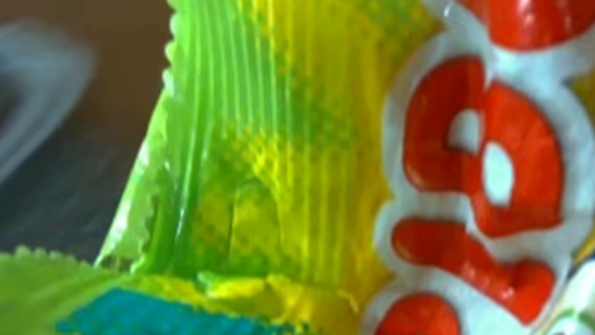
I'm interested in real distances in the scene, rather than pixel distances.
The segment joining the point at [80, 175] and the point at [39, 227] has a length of 42mm.
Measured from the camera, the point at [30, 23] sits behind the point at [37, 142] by 406mm.
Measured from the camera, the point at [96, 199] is 450mm away.
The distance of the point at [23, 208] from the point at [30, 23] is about 475mm.
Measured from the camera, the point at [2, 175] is 401mm away.
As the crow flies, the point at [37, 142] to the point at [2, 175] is 28mm.
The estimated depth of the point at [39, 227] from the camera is 432mm.
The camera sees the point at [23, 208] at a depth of 420mm.
